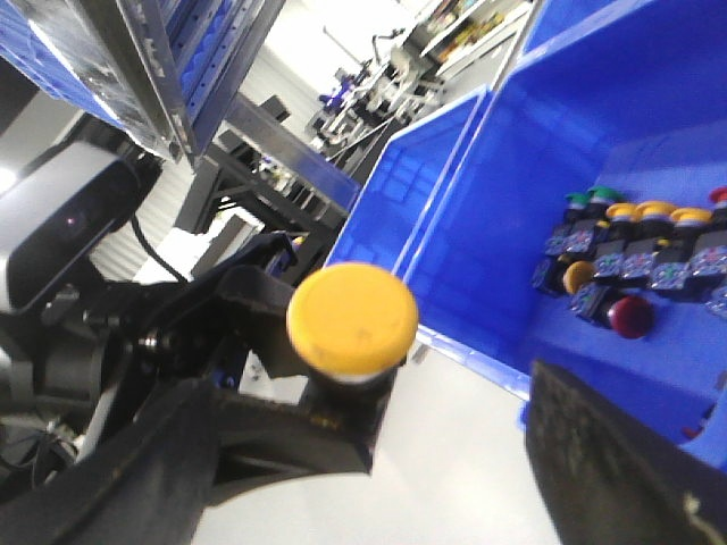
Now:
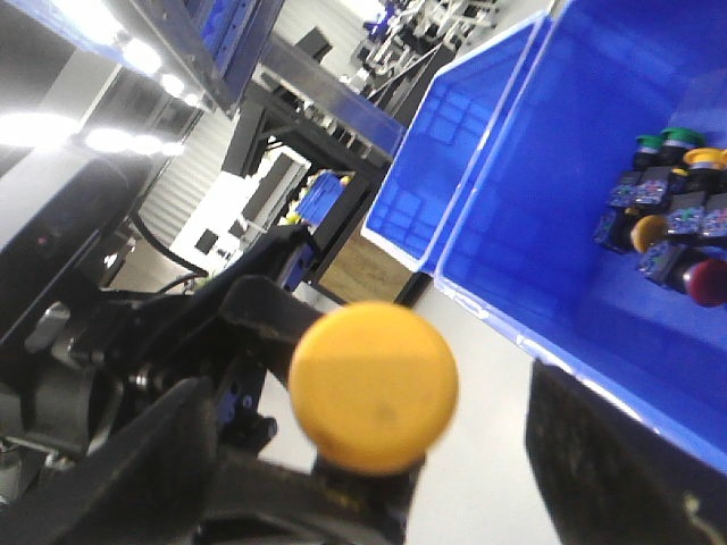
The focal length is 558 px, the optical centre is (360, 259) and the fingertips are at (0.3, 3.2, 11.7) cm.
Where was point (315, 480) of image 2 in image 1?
[302, 408]
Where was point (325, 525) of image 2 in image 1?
[308, 453]
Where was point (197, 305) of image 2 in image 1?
[195, 287]
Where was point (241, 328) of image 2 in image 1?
[234, 305]
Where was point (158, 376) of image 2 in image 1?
[166, 336]
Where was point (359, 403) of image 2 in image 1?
[343, 325]
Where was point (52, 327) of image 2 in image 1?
[64, 305]
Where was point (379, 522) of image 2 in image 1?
[354, 436]
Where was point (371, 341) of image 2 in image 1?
[350, 284]
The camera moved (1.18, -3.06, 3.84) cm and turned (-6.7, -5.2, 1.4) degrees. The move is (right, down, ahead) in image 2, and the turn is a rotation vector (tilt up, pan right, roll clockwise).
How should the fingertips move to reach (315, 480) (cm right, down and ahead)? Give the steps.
In image 1: (302, 408)
Lens distortion: small
Corrected for the turn = (302, 408) rotated by (6.7, 5.2, -1.4) degrees = (356, 340)
Parallax in y = 340 - 480 = -140 px
Pixels from centre = 340 - 259 = 81 px
Depth = (focal length * move down - pixels from centre * move ahead) / parallax = (558 * (-3.06) - 81 * 3.84) / (-140) = (-1707.48 - 311.04) / (-140) = -2018.52 / (-140) = 14.4 cm
Right of the camera = (x - centre x) * depth / focal length = (315 - 360) * 14.4 / 558 = -1.2 cm
Down from the camera = (y - centre y) * depth / focal length = (480 - 259) * 14.4 / 558 = 5.7 cm
Offset = (right, down, depth) - fingertips = (-1.2, 5.7, 14.4) - (0.3, 3.2, 11.7) = (-1.5, 2.5, 2.7) cm
Would closing now pinch that exact spot? no
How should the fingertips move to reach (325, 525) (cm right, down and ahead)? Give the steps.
In image 1: (308, 453)
Lens distortion: small
Corrected for the turn = (308, 453) rotated by (6.7, 5.2, -1.4) degrees = (364, 382)
Parallax in y = 382 - 525 = -143 px
Pixels from centre = 382 - 259 = 123 px
Depth = (focal length * move down - pixels from centre * move ahead) / parallax = (558 * (-3.06) - 123 * 3.84) / (-143) = (-1707.48 - 472.32) / (-143) = -2179.8 / (-143) = 15.2 cm
Right of the camera = (x - centre x) * depth / focal length = (325 - 360) * 15.2 / 558 = -1.0 cm
Down from the camera = (y - centre y) * depth / focal length = (525 - 259) * 15.2 / 558 = 7.2 cm
Offset = (right, down, depth) - fingertips = (-1.0, 7.2, 15.2) - (0.3, 3.2, 11.7) = (-1.3, 4.0, 3.5) cm
Would closing now pinch that exact spot? no
